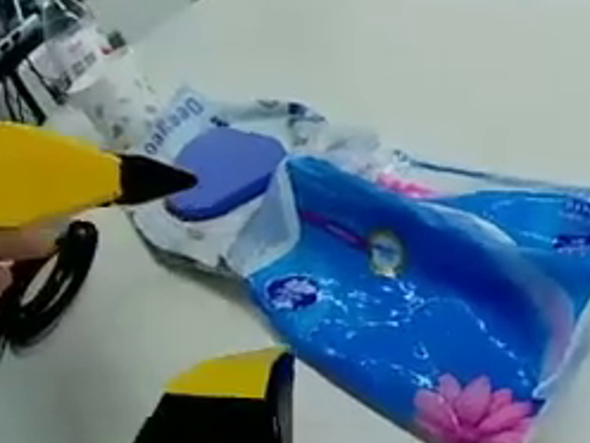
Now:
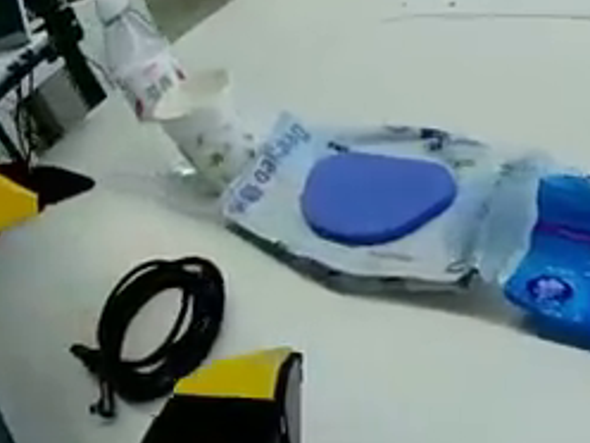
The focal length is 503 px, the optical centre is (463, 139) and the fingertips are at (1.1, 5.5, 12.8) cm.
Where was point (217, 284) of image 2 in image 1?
[91, 249]
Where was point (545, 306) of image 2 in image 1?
[280, 312]
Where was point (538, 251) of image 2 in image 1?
[306, 246]
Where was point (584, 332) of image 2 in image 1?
[312, 350]
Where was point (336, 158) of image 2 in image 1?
[212, 133]
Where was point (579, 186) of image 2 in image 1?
[328, 174]
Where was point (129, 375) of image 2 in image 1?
[16, 319]
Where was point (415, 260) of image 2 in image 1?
[204, 241]
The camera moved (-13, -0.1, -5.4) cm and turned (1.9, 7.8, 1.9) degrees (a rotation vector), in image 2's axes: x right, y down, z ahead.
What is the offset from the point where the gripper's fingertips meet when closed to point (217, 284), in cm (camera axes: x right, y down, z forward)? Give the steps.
Same point in image 1: (91, 249)
Lens distortion: too large to triangulate
Depth ≈ 28.0 cm
Right of the camera ≈ -15.5 cm
Down from the camera ≈ 9.2 cm
From the fingertips = (right, down, depth) - fingertips = (-15.5, 9.2, 28.0) - (1.1, 5.5, 12.8) = (-16.6, 3.7, 15.2) cm
Between the fingers? no
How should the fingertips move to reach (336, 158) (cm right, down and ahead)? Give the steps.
Same point in image 1: (212, 133)
Lens distortion: too large to triangulate
Depth ≈ 34.9 cm
Right of the camera ≈ -9.0 cm
Down from the camera ≈ 1.4 cm
From the fingertips = (right, down, depth) - fingertips = (-9.0, 1.4, 34.9) - (1.1, 5.5, 12.8) = (-10.1, -4.1, 22.1) cm
Between the fingers? no
